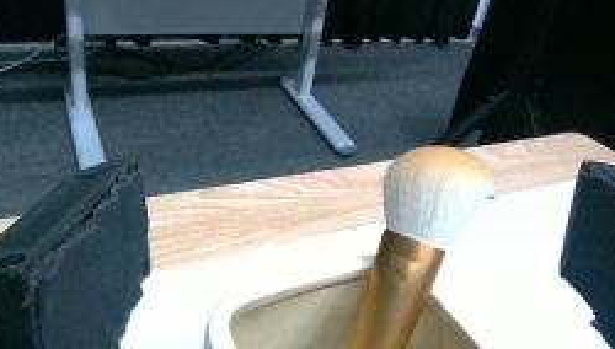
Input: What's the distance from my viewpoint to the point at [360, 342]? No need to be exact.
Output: 0.17 m from the camera.
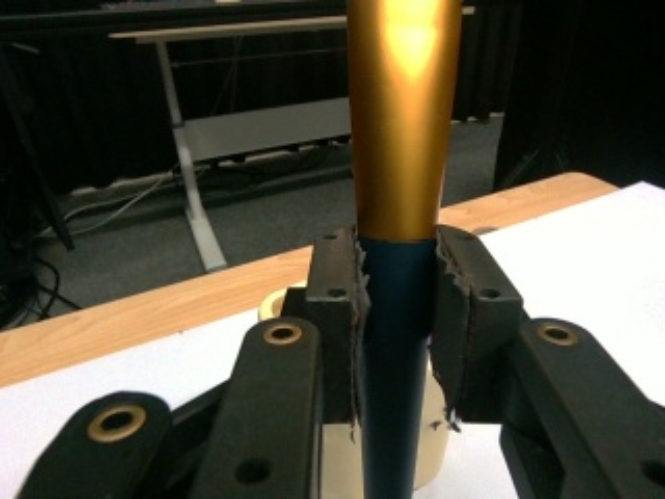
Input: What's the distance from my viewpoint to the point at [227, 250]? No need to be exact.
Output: 1.60 m from the camera.
